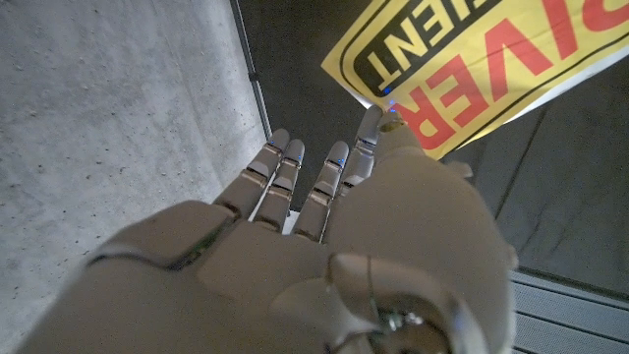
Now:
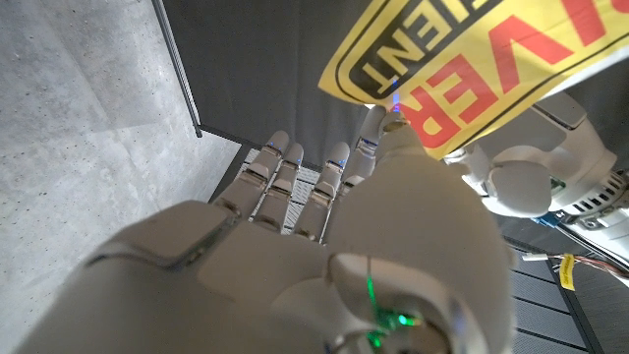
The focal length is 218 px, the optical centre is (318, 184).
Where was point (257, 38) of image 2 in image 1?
[337, 135]
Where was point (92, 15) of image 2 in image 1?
[229, 144]
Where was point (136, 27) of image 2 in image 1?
[250, 144]
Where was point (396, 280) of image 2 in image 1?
moved
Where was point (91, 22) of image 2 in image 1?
[228, 148]
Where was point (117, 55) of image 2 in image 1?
[239, 165]
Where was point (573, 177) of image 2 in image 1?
out of view
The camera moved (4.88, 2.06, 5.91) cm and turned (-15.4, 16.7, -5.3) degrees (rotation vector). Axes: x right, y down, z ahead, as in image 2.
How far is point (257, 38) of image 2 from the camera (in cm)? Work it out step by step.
Match in image 1: (337, 135)
Lens distortion: small, but non-square pixels can throw off triangulation
Depth by eye ≈ 57.9 cm
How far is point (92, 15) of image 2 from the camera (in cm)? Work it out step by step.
Match in image 1: (229, 144)
Lens distortion: small, but non-square pixels can throw off triangulation
Depth by eye ≈ 51.5 cm
